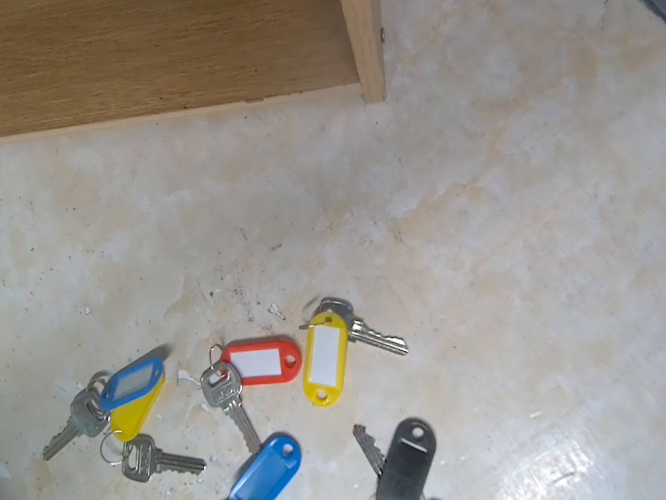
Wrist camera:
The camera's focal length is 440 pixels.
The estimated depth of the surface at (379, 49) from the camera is 214 mm.
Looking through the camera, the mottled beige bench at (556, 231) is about 240 mm away.
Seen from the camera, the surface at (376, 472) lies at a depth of 235 mm.
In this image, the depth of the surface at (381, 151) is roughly 257 mm.
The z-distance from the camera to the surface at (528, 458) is 227 mm.
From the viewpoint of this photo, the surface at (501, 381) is 233 mm away.
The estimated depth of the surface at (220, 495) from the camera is 248 mm.
